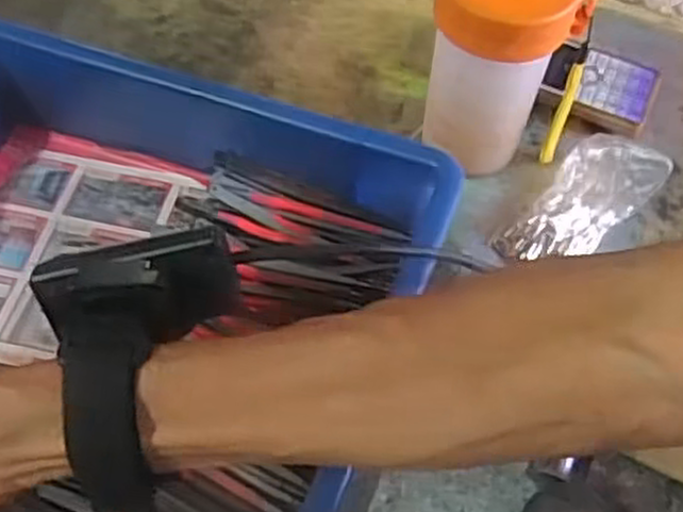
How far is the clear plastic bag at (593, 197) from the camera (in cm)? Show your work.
Edge pixels: (625, 137), (519, 260)
Actual size ≈ 9.7 cm
Size in the image = sqrt((625 - 519)^2 + (260 - 137)^2) = 162 px
Focal length ≈ 810 px
Distance from the camera = focal length * actual size / size in the image = 810 * 9.7 / 162 = 48.5 cm
